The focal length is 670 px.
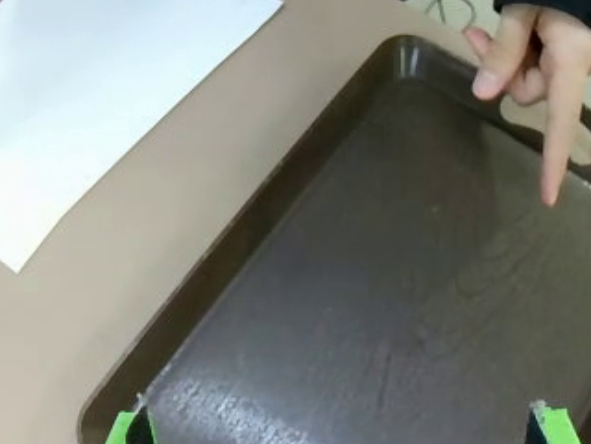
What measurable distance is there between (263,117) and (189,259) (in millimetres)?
126

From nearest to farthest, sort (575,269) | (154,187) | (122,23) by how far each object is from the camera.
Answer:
(575,269)
(154,187)
(122,23)

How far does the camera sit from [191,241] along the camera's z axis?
46.7 cm

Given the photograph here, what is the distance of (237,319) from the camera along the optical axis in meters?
0.44

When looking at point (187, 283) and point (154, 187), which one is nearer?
point (187, 283)

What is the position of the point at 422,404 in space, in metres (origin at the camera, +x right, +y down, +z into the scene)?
(0.080, 0.116, 0.409)

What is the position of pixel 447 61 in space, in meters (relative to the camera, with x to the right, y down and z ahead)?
(0.117, -0.124, 0.498)

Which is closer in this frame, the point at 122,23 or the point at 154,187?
the point at 154,187

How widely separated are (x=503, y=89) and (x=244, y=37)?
0.738 feet

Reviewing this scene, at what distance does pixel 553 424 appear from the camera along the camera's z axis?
0.12 m

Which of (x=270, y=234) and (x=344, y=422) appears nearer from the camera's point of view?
(x=344, y=422)

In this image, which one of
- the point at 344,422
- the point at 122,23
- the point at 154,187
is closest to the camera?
the point at 344,422

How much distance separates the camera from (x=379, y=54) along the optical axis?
0.49 metres

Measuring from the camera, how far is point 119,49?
21.29 inches

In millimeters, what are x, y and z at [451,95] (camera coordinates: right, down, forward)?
(121, -99, 504)

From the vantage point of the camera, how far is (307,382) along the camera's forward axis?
1.372 ft

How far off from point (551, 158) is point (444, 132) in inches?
4.50

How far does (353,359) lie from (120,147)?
239mm

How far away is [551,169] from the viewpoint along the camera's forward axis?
1.283 ft

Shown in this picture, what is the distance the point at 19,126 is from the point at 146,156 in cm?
11.9

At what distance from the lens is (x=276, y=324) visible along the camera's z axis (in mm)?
435

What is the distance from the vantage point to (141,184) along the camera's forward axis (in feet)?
1.60

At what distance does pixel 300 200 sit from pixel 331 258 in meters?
0.05
